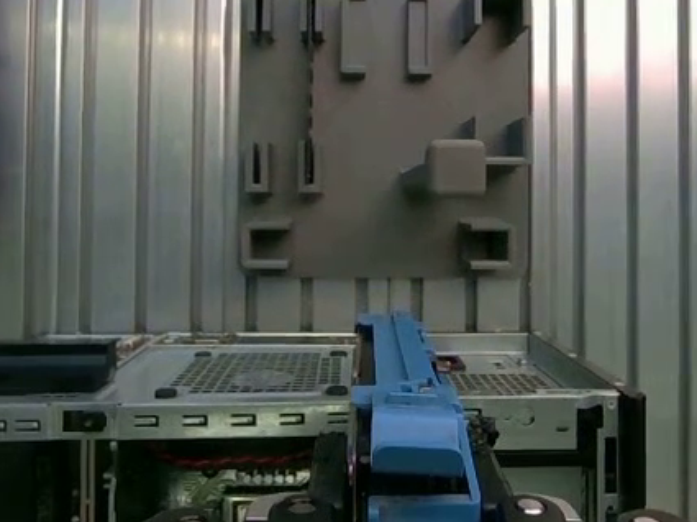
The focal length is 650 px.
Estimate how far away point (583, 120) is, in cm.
47.7
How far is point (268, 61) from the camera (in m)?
0.462
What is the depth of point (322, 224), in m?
0.461
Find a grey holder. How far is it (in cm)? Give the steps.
Location: (387, 150)
Edges: (240, 127), (528, 127)
Size in the image = 528 - 240 = 288 px
Physical size ~ 20.0 cm
Depth = focal length * physical size / size in the image = 650 * 20.0 / 288 = 45.1 cm
